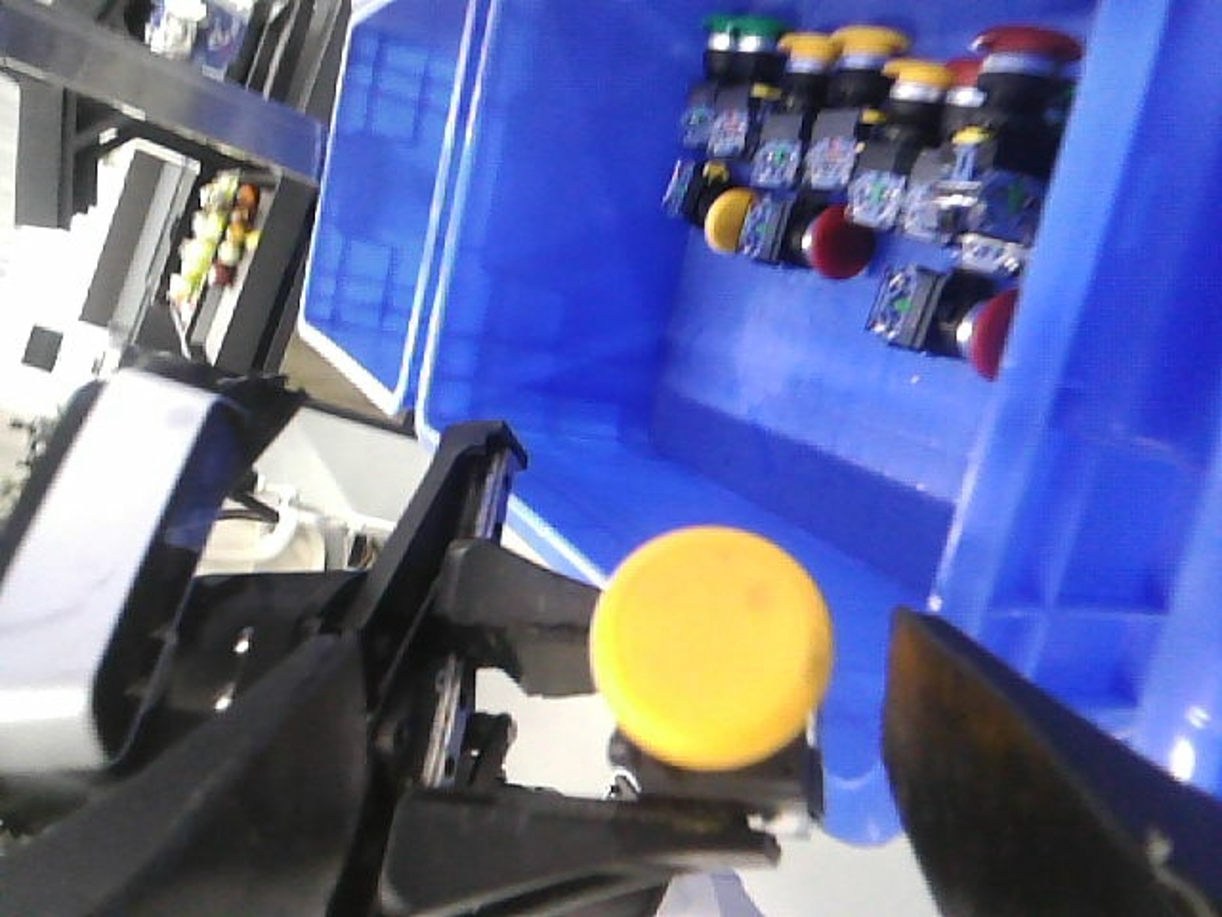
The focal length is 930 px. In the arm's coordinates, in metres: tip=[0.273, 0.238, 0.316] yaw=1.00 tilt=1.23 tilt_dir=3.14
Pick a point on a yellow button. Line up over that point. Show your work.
Yellow button: at (711, 631)
Going straight down, the gripper lands at: (794, 722)
Gap right in the image: about -0.008 m
Gap up in the image: about 0.014 m
Image right, in the arm's axes = (cos(yaw), sin(yaw)) = (cos(1.00), sin(1.00)) = (0.540, 0.841)
Image up, in the arm's axes = (-sin(yaw), cos(yaw)) = (-0.841, 0.540)
Move = gap right * image right + gap up * image up = -0.008 * (0.540, 0.841) + 0.014 * (-0.841, 0.540) = (-0.016, 0.001) m
Goal = tip + move = (0.273, 0.238) + (-0.016, 0.001) = (0.257, 0.239) m
Distance to move = sqrt((-0.016)^2 + 0.001^2) = 0.016 m
Lined up before moving (within 0.02 m)? 0.016 < 0.02, so yes
